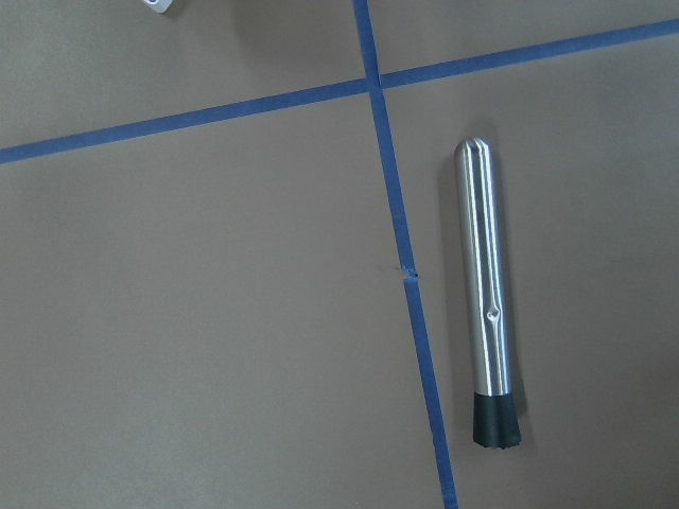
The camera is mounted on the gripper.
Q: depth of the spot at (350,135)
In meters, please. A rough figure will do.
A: Approximately 0.34 m.
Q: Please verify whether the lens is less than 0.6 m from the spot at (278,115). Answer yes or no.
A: Yes.
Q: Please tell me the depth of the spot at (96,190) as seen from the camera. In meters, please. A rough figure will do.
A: Approximately 0.35 m.
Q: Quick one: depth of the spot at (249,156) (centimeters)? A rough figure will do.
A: Approximately 35 cm.
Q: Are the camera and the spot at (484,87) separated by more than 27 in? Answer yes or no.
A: No.
